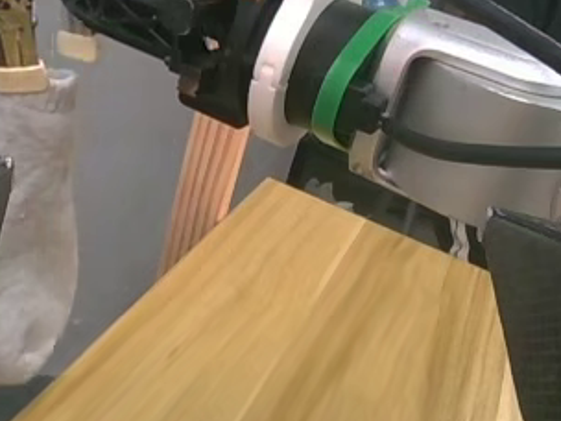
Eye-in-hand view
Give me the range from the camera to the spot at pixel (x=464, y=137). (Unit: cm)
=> 21.9
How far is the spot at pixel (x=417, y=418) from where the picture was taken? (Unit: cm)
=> 49.2
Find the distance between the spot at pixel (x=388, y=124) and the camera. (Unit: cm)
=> 22.8
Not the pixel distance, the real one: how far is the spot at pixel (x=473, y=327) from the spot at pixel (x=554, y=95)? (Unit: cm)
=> 40.4
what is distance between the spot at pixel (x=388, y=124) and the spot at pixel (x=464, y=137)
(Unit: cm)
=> 2.3
